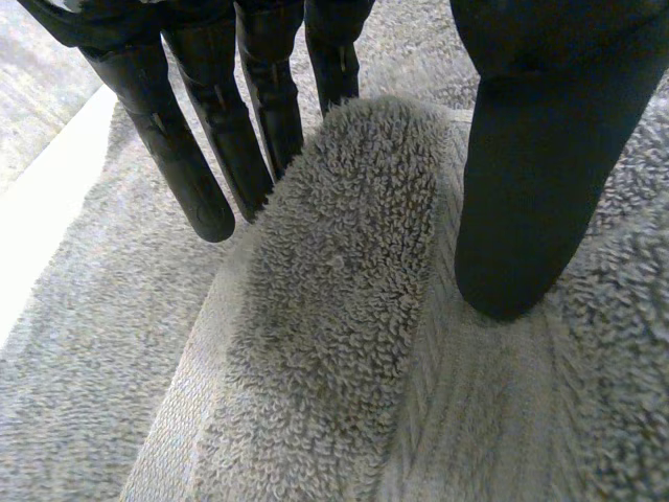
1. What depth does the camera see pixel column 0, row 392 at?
Roughly 0.193 m.
